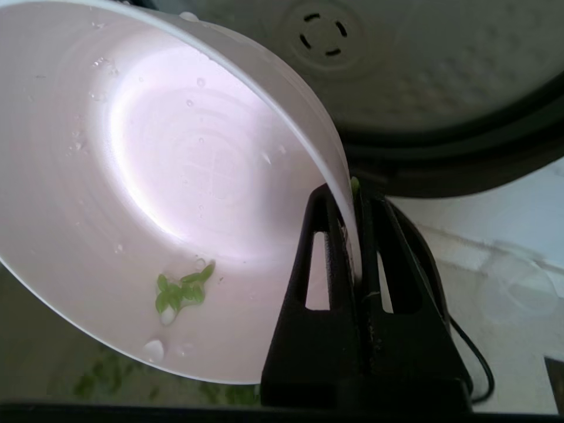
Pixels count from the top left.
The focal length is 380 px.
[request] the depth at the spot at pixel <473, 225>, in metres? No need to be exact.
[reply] It's about 0.47 metres away.
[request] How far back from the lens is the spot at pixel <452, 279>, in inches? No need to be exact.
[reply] It's roughly 20 inches from the lens.
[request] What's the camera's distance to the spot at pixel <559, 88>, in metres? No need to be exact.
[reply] 0.17 metres from the camera.
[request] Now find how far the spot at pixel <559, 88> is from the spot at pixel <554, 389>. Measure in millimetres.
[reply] Looks like 421 millimetres.
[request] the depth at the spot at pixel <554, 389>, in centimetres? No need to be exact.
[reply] 42 centimetres.
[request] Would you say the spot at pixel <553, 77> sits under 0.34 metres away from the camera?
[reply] Yes.
